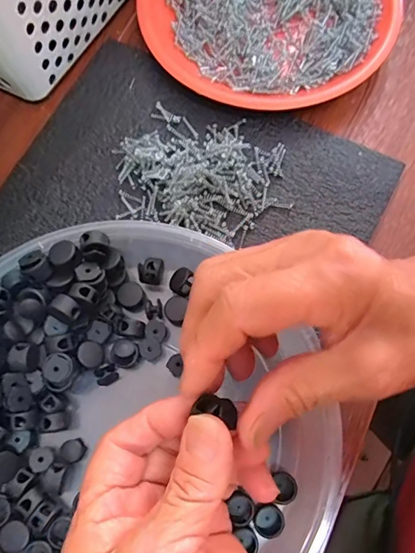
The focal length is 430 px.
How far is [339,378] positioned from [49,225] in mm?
231

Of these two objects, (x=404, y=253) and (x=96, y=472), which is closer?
(x=96, y=472)

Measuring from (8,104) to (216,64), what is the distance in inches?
6.50

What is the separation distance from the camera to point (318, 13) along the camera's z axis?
1.177ft

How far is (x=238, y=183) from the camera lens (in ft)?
0.998

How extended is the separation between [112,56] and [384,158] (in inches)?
8.70

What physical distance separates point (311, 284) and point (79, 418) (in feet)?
0.633

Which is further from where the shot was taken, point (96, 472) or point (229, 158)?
point (229, 158)

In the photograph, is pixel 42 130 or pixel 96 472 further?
pixel 42 130

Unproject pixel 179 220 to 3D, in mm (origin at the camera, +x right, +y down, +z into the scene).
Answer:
(-18, -37, 297)

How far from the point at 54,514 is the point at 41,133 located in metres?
0.260

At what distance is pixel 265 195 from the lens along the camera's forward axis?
0.304 metres

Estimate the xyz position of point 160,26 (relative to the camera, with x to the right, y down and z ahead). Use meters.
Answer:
(-0.035, -0.189, 0.345)

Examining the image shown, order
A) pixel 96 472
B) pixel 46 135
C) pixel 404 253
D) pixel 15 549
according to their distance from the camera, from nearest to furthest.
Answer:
1. pixel 96 472
2. pixel 15 549
3. pixel 404 253
4. pixel 46 135

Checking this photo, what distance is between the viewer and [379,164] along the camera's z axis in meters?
0.310

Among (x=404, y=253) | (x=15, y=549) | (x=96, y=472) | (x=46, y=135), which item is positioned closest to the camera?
(x=96, y=472)

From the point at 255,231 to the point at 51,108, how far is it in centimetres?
18.4

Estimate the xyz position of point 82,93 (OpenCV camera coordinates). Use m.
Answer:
(-0.094, -0.137, 0.342)

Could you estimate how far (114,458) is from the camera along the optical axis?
0.578 feet

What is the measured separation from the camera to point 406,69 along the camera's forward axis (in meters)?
0.357

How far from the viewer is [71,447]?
246 millimetres

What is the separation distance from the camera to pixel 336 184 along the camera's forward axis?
12.13 inches

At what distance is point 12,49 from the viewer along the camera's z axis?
29.7cm
